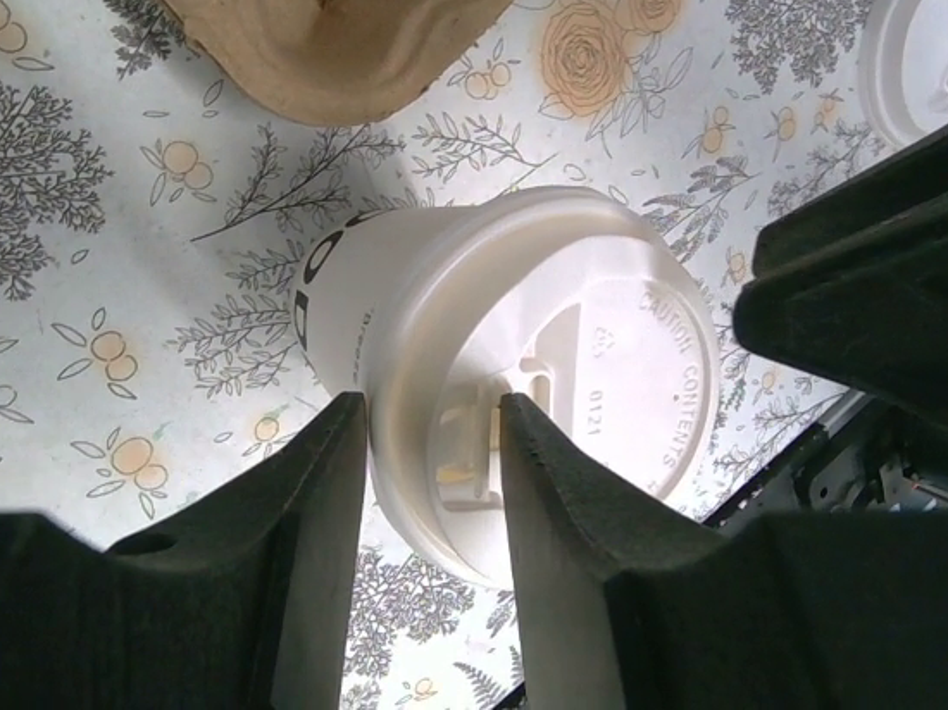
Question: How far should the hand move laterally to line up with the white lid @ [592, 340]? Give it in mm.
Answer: 32 right

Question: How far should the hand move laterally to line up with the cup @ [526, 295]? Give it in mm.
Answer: 17 right

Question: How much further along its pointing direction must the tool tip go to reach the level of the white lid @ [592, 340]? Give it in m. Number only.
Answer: 0.011

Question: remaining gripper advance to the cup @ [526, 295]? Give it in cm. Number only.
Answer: 1.1

